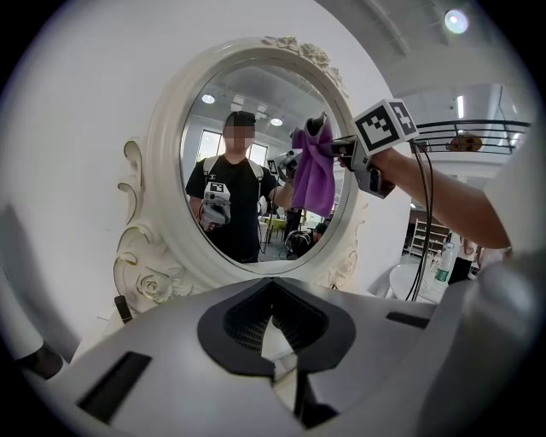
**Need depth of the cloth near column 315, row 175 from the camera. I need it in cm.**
29.2 centimetres

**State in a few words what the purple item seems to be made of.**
Soft fabric

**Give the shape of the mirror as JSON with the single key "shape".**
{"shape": "oval"}

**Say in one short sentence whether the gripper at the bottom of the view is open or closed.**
The gripper at the bottom is partly open.

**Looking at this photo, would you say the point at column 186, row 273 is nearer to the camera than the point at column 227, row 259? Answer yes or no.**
yes

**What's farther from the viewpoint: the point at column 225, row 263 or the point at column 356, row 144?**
the point at column 225, row 263

